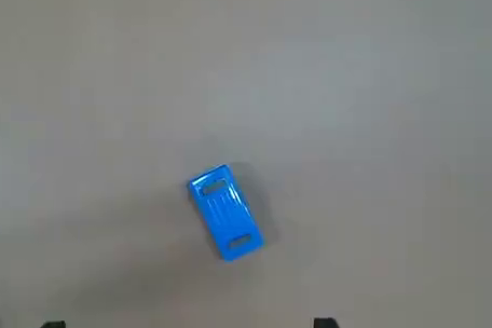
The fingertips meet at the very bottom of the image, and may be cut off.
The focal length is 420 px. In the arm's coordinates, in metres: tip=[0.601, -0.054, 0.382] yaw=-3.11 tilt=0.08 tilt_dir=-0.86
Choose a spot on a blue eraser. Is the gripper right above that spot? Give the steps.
Blue eraser: pixel (226, 214)
Spot straight below the gripper: (224, 205)
Gap right in the image ~ 0.002 m
Gap up in the image ~ -0.010 m
Image right, in the arm's axes = (cos(yaw), sin(yaw)) = (cos(-3.11), sin(-3.11)) = (-1.000, -0.032)
Image up, in the arm's axes = (-sin(yaw), cos(yaw)) = (0.032, -1.000)
Move = gap right * image right + gap up * image up = 0.002 * (-1.000, -0.032) + (-0.010) * (0.032, -1.000) = (-0.002, 0.010) m
New position = tip + move = (0.601, -0.054) + (-0.002, 0.010) = (0.599, -0.044) m
Length of the move = sqrt((-0.002)**2 + 0.010**2) = 0.010 m
Lined up (within 0.02 m)? 0.010 < 0.02, so yes
